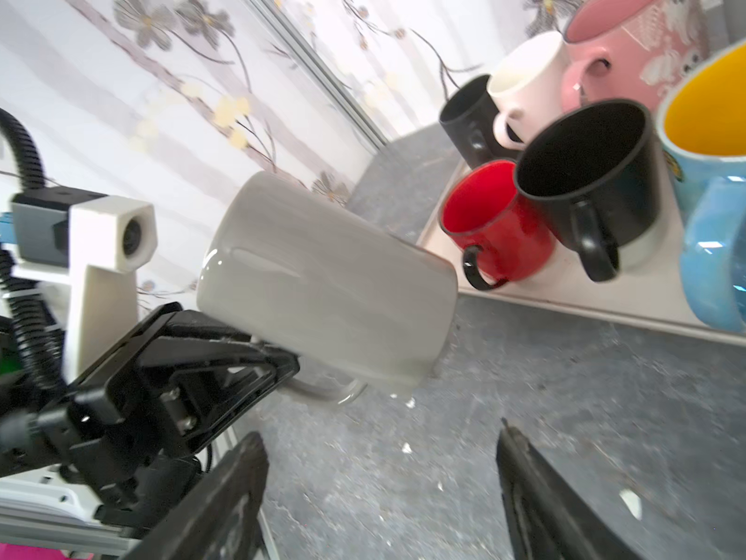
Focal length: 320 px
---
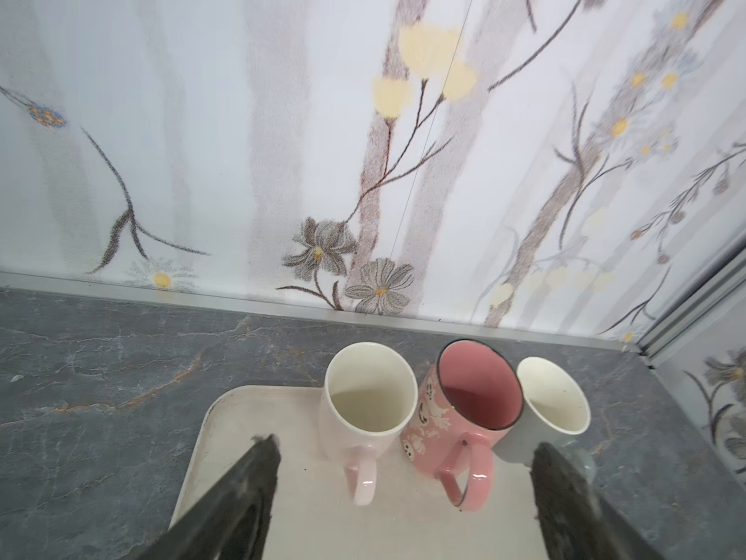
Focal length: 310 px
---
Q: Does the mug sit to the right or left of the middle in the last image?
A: right
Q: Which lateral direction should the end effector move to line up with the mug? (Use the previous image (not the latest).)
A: right
